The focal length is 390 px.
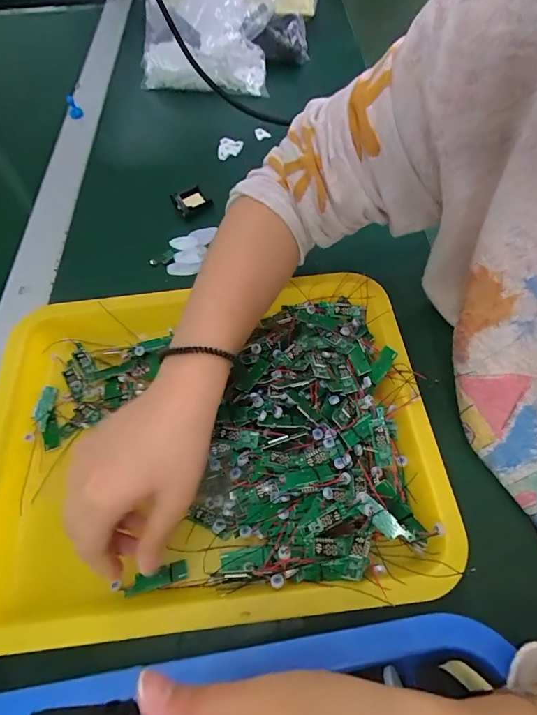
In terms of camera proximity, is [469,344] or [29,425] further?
[29,425]

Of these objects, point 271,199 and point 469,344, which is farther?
point 271,199

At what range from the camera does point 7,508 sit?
11.28 inches

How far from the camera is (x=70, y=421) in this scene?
0.327m

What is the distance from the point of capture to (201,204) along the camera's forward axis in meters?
0.467

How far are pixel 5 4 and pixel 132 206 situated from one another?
76.8 cm

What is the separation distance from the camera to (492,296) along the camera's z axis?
24.2cm

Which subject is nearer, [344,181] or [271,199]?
[344,181]

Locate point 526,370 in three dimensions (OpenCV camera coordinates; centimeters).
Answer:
(16.3, 0.9, 24.7)

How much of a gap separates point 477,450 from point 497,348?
3.23 inches

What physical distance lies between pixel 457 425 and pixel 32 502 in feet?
1.075

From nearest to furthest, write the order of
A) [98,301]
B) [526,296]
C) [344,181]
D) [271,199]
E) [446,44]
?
[446,44], [526,296], [344,181], [271,199], [98,301]

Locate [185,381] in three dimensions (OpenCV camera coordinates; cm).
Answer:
(-4.9, 1.5, 23.0)

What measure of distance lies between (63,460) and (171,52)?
589 mm

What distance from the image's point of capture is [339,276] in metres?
0.361

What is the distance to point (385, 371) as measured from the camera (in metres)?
0.311

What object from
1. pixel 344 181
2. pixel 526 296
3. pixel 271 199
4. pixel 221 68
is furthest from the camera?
pixel 221 68

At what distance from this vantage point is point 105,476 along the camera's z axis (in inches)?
8.06

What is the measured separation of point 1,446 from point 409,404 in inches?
12.55

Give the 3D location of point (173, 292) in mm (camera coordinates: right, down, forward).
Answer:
(-86, -58, 362)

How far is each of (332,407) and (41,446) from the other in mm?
236

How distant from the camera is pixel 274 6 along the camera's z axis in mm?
589

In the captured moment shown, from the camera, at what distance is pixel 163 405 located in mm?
225
